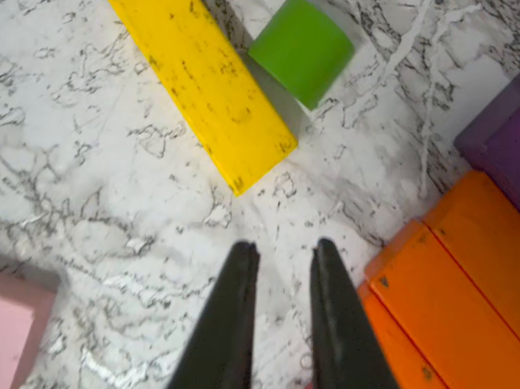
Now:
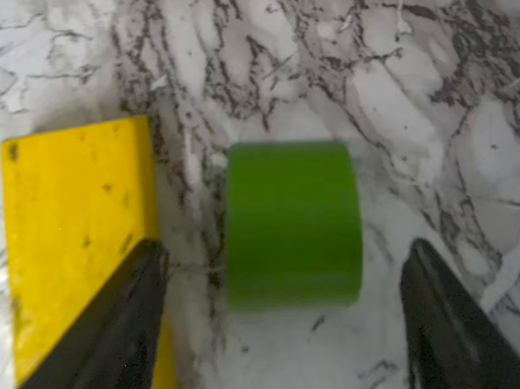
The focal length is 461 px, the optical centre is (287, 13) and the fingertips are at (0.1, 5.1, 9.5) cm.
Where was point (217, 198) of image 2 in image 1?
[224, 13]
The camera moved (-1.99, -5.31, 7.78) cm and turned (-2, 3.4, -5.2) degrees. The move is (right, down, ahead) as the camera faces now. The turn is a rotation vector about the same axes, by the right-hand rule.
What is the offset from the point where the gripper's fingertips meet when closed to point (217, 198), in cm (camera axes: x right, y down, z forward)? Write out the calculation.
Same point in image 1: (224, 13)
Lens distortion: small
Without the rotation = (224, 13) rotated by (2, -3.4, 5.2) degrees = (197, -10)
Parallax in y = -10 - 198 = -208 px
Pixels from centre = -10 - 13 = -23 px
Depth = (focal length × move down - pixels from centre × move ahead) / parallax = (461 × (-5.31) - (-23) × 7.78) / (-208) = (-2447.91 - (-178.94)) / (-208) = -2268.97 / (-208) = 10.9 cm
Right of the camera ≈ -1.6 cm
Down from the camera ≈ 4.1 cm
From the fingertips = (right, down, depth) - fingertips = (-1.6, 4.1, 10.9) - (0.1, 5.1, 9.5) = (-1.7, -1.0, 1.4) cm
Between the fingers? no
